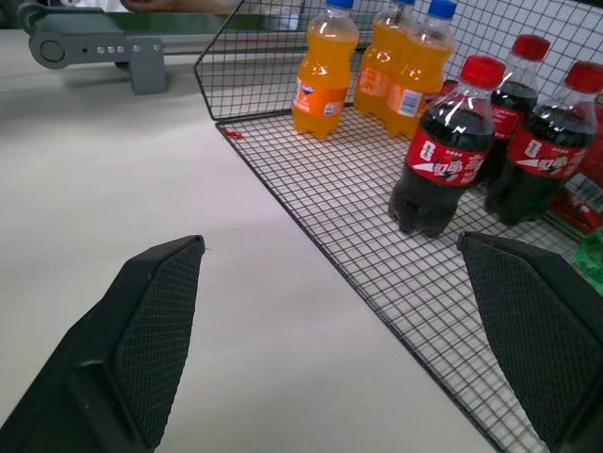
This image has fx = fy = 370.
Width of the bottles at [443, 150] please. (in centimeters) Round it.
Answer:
~6 centimetres
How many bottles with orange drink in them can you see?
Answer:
Three bottles
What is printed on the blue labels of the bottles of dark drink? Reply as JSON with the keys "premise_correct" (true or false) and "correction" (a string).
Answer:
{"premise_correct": false, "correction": "The labels on the bottles of dark drink are red with white lettering, not blue."}
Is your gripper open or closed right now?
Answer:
It is open
